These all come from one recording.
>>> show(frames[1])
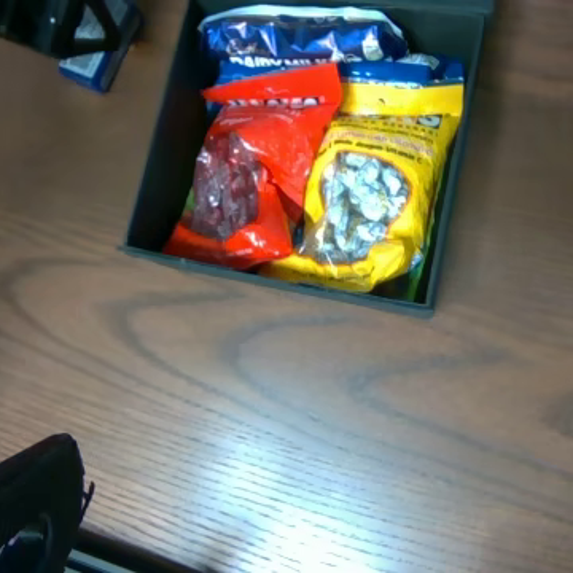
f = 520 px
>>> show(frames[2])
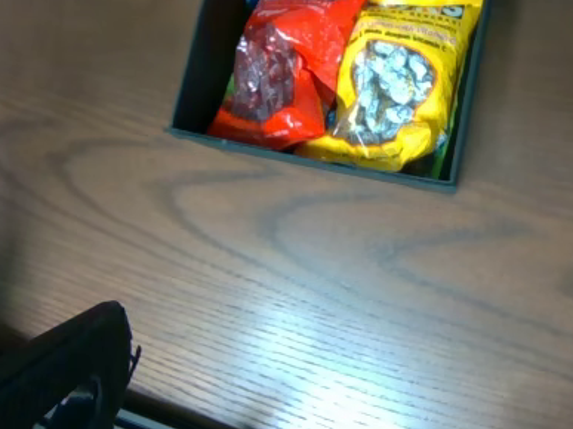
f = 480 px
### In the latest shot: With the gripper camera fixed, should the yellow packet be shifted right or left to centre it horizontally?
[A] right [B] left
[B] left

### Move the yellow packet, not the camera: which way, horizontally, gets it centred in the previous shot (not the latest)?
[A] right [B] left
[B] left

